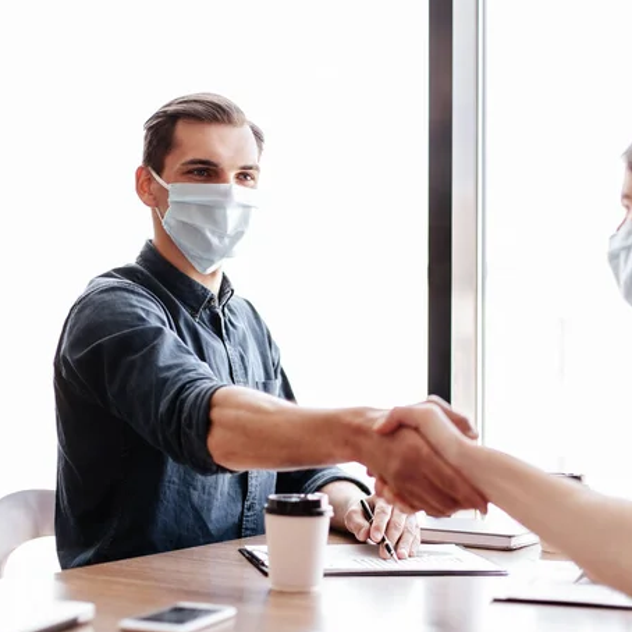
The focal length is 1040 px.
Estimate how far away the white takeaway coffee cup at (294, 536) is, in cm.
138.1
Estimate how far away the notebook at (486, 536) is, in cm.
189.5
